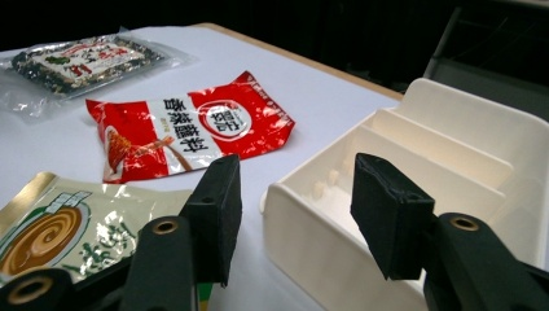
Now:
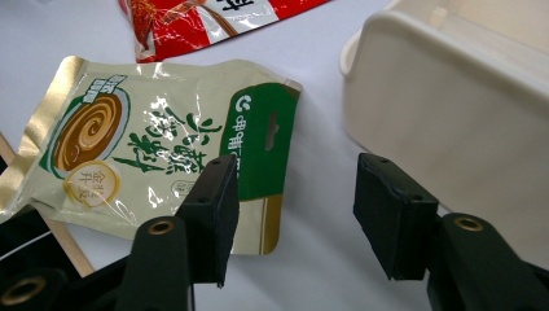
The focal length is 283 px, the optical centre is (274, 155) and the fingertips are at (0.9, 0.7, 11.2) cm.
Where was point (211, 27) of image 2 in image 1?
[172, 163]
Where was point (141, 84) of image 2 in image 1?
[104, 201]
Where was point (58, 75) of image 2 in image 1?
[27, 187]
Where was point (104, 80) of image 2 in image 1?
[70, 195]
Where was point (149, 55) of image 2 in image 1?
[116, 178]
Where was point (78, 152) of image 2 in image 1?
[27, 257]
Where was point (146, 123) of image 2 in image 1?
[101, 235]
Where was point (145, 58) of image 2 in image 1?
[112, 180]
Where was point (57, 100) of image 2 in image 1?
[18, 208]
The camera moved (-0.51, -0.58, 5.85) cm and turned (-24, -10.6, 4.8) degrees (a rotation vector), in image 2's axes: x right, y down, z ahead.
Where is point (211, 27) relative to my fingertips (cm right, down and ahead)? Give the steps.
In image 1: (172, 163)
Lens distortion: small
Corrected for the turn = (172, 163) rotated by (24, 10.6, -4.8) degrees = (219, 48)
Disparity in y = 48 - 27 = 21 px
Pixels from centre = 48 - 155 = -107 px
Depth = (focal length * move down - pixels from centre * move ahead) / disparity = (283 * (-0.58) - (-107) * 5.85) / 21 = (-164.14 - (-625.95)) / 21 = 461.81 / 21 = 22.0 cm
Right of the camera = (x - centre x) * depth / focal length = (211 - 274) * 22.0 / 283 = -4.9 cm
Down from the camera = (y - centre y) * depth / focal length = (27 - 155) * 22.0 / 283 = -10.0 cm
From the fingertips = (right, down, depth) - fingertips = (-4.9, -10.0, 22.0) - (0.9, 0.7, 11.2) = (-5.8, -10.7, 10.8) cm
If I closed now, would that point be between the fingertips? no
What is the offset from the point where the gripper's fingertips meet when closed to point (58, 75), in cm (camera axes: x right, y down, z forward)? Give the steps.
In image 1: (27, 187)
Lens distortion: small
Corrected for the turn = (27, 187) rotated by (24, 10.6, -4.8) degrees = (101, 86)
Disparity in x = 101 - 58 = 43 px
Pixels from centre = 101 - 274 = -173 px
Depth = (focal length * move right - pixels from centre * move ahead) / disparity = (283 * (-0.51) - (-173) * 5.85) / 43 = (-144.33 - (-1012.05)) / 43 = 867.72 / 43 = 20.2 cm
Right of the camera: about -15.6 cm
Down from the camera: about -5.8 cm
From the fingertips = (right, down, depth) - fingertips = (-15.6, -5.8, 20.2) - (0.9, 0.7, 11.2) = (-16.5, -6.5, 9.0) cm
If I closed now, would that point be between the fingertips? no
